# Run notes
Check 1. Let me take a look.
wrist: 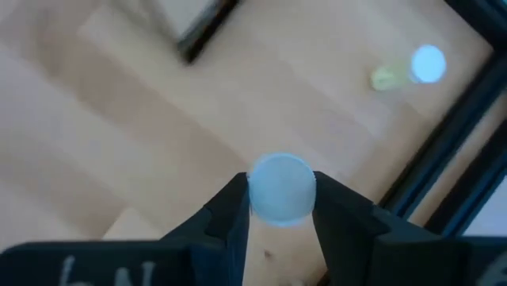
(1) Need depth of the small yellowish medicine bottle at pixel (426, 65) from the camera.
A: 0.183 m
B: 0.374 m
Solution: A
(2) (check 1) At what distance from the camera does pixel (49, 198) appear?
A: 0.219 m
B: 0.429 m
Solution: A
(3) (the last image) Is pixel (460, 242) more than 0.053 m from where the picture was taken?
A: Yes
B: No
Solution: B
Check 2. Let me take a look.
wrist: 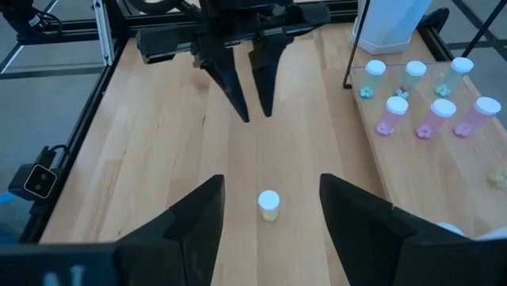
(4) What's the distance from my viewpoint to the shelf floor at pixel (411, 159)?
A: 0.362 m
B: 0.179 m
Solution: A
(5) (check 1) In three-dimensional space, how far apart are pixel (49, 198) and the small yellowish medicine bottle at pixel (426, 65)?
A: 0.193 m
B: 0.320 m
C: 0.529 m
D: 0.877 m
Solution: B
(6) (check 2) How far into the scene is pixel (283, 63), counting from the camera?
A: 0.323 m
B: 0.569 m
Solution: B
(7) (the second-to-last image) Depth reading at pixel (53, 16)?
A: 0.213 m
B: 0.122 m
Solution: A
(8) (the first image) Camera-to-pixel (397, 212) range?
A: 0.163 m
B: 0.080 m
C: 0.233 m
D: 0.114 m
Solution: C
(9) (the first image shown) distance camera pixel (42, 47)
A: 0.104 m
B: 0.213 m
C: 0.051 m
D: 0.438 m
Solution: B
